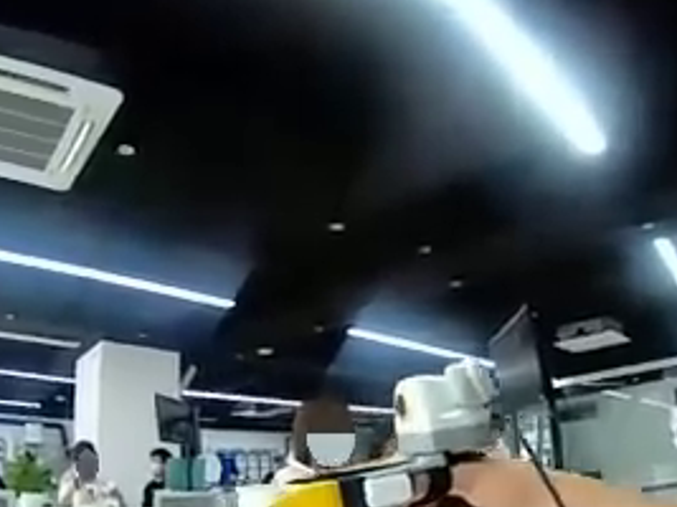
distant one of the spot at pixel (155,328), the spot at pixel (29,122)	spot at pixel (155,328)
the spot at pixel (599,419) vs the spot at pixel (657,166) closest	spot at pixel (657,166)
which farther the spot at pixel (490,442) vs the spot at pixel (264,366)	spot at pixel (264,366)
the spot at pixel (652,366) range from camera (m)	5.49
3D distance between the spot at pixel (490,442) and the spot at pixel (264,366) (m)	6.08
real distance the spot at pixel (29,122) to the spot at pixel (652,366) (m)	6.44
